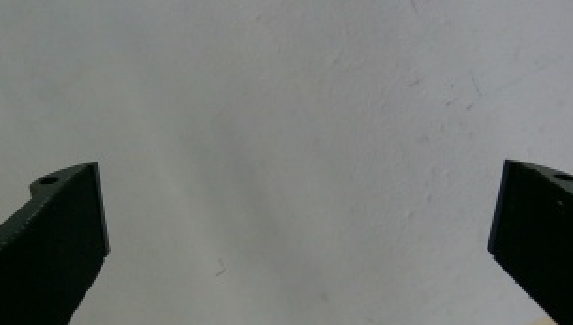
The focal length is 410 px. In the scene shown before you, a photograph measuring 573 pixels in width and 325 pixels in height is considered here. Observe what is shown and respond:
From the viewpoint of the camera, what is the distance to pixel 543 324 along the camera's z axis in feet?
0.738

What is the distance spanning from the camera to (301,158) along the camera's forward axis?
0.190 m

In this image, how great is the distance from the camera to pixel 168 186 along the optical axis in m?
0.182

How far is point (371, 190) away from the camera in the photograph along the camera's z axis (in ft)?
0.648

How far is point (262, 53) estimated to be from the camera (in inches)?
7.13

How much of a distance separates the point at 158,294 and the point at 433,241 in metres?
0.134

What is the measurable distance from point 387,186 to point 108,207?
13.0 centimetres

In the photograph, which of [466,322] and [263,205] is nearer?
[263,205]

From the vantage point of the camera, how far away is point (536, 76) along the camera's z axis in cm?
20.3

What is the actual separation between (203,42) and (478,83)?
0.424 feet

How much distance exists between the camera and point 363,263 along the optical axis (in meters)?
0.202

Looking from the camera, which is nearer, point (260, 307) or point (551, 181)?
point (551, 181)

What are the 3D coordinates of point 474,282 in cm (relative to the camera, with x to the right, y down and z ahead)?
(9.3, 6.0, 21.2)

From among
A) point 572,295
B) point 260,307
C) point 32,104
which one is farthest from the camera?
point 260,307

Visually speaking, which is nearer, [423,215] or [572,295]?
[572,295]

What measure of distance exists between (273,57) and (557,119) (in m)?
0.142

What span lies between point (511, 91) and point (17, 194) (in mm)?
233

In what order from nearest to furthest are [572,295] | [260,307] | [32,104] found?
[572,295], [32,104], [260,307]

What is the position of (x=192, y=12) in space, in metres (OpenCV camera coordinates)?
(-0.041, -0.066, 0.174)

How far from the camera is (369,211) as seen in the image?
0.652ft

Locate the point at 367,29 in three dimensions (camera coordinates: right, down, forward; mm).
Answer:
(36, -61, 187)

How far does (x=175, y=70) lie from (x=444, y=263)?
0.158m

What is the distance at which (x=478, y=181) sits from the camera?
0.205 meters
